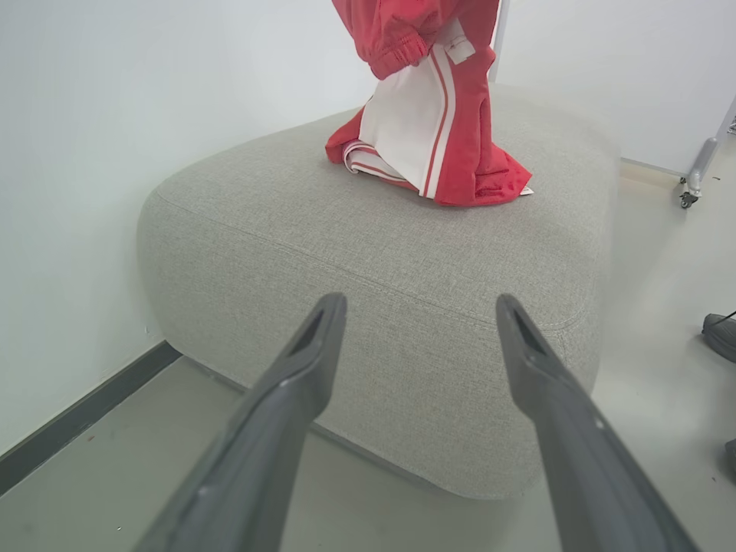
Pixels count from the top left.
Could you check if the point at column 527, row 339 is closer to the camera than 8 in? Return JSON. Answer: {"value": true}
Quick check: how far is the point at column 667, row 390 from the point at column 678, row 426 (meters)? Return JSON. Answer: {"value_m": 0.085}
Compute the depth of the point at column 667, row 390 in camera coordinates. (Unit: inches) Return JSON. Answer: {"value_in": 25.5}
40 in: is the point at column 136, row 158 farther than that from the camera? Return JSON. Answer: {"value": false}
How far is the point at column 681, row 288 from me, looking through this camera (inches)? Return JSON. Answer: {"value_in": 36.4}
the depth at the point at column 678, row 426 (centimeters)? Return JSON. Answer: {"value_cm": 58.2}
